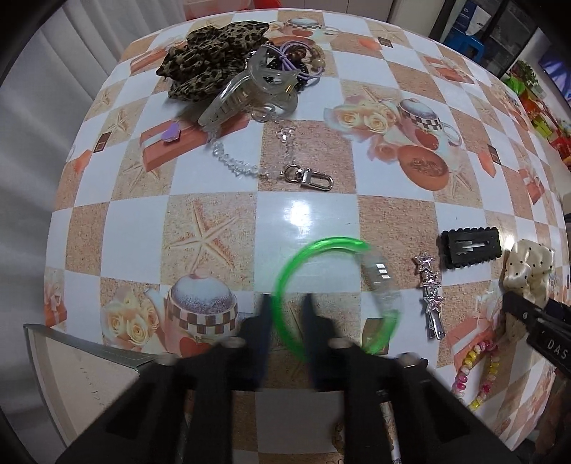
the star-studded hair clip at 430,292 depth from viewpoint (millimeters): 128
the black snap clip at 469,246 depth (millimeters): 127
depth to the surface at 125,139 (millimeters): 154
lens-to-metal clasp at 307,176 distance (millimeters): 143
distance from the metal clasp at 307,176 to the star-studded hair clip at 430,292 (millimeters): 118
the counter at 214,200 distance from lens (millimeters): 140
